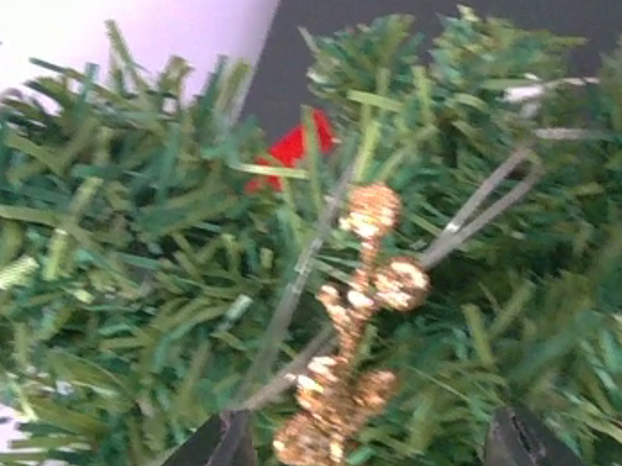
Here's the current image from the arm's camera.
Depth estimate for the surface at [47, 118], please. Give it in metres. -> 0.116 metres
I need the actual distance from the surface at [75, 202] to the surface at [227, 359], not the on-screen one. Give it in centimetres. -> 4.6 centimetres
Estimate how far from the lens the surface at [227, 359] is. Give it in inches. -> 5.6 inches
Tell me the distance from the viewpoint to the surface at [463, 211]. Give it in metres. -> 0.129 metres
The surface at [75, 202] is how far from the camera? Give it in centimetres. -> 11.4 centimetres
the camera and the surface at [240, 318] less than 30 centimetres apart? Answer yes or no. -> yes
